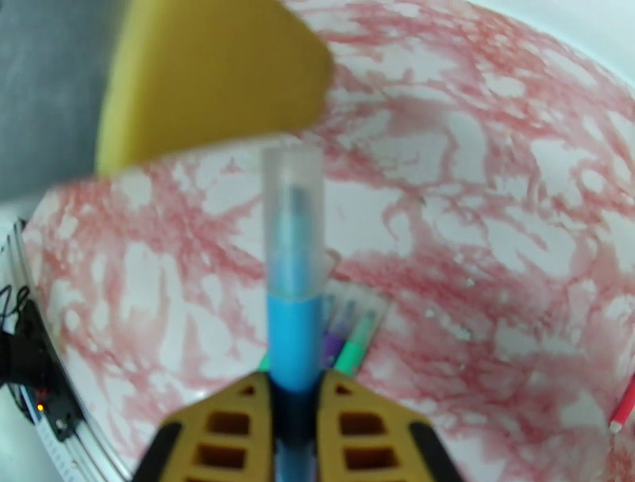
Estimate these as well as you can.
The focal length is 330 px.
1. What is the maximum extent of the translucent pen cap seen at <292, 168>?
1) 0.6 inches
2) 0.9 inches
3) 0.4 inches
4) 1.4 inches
4) 1.4 inches
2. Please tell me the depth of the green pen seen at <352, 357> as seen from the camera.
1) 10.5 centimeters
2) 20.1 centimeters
2) 20.1 centimeters
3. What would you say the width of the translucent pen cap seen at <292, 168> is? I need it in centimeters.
1.4 centimeters.
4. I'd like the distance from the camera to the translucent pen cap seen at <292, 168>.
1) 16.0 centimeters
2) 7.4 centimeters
2) 7.4 centimeters
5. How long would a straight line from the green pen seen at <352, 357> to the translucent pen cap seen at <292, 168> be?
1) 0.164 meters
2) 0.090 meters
1) 0.164 meters
